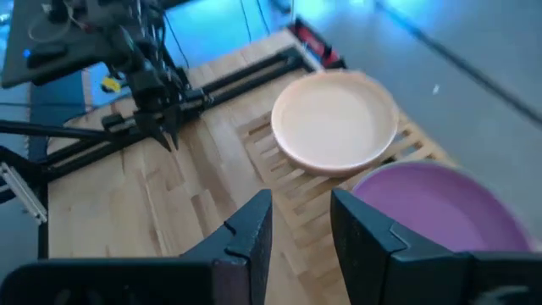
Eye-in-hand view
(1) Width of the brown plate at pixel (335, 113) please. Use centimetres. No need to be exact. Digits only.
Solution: 18
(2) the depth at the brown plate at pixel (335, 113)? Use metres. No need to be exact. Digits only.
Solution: 0.44
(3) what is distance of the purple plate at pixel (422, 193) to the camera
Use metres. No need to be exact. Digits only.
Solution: 0.34
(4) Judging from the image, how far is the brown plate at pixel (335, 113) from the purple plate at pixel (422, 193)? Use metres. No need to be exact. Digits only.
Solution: 0.17
